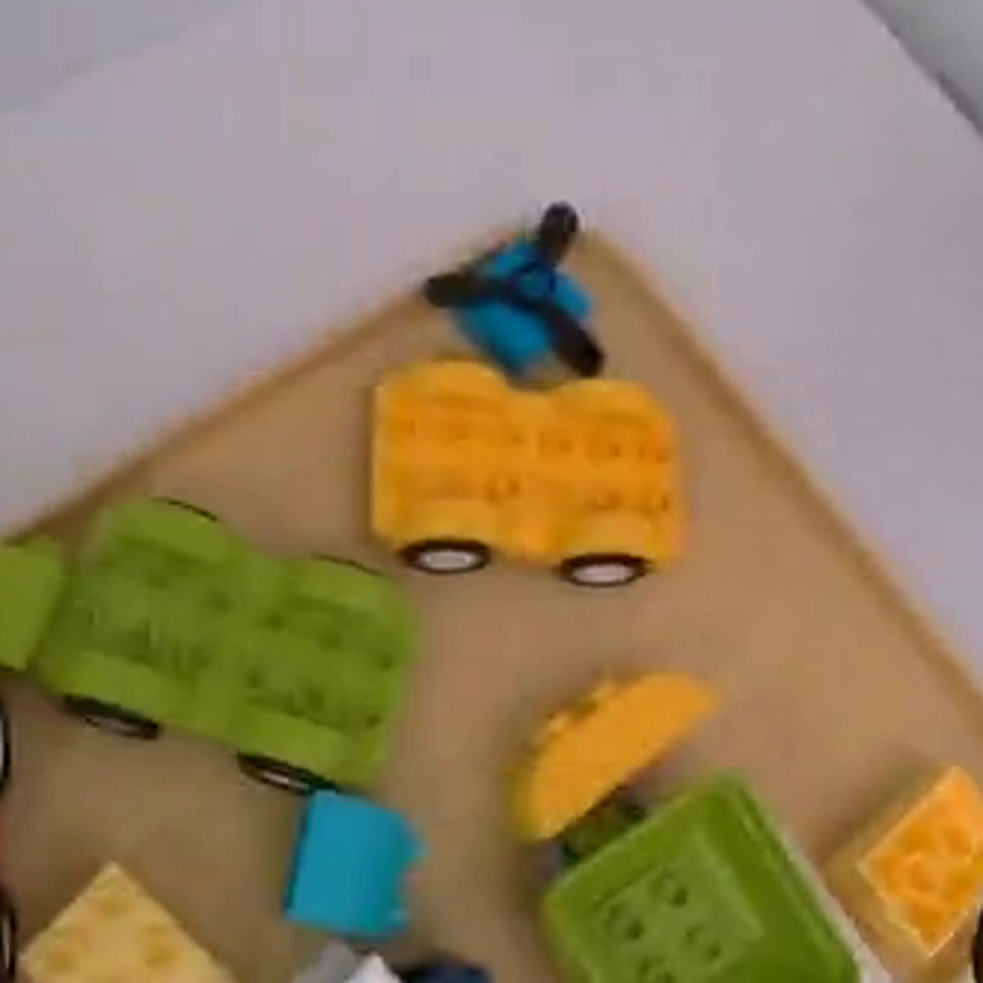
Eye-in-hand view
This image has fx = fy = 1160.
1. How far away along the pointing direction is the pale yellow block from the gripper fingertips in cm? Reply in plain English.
Approx. 13.4 cm.
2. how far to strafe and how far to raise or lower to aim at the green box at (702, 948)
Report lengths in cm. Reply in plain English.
Shift 7.9 cm right and 17.5 cm down.
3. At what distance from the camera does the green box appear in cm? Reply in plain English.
Its depth is about 31.2 cm.
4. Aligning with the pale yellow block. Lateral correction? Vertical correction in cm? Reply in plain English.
Move 6.9 cm left and 15.8 cm down to align with the pale yellow block.
